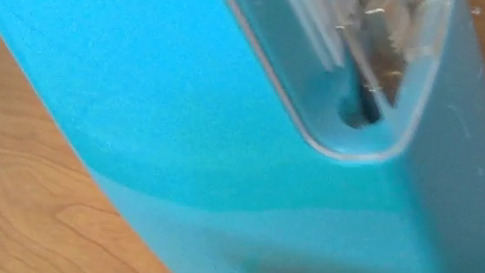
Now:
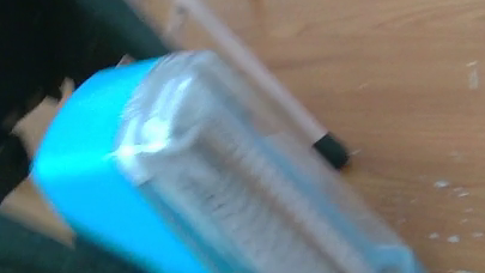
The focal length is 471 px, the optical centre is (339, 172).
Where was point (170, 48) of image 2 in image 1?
out of view
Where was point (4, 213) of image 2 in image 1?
moved
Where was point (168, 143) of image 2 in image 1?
moved
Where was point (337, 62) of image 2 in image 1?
out of view
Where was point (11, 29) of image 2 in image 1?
out of view
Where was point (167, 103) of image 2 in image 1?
moved
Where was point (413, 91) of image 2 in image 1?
out of view
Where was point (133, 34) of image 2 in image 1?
out of view
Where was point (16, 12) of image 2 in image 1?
out of view
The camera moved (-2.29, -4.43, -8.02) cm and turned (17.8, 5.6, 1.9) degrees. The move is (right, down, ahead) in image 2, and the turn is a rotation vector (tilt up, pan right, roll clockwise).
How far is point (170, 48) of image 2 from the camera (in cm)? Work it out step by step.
Match in image 1: out of view, so can't triangulate
Estimated depth ≈ 15.6 cm
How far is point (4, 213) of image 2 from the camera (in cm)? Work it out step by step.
Match in image 1: it moved, so can't triangulate
Estimated depth ≈ 10.6 cm
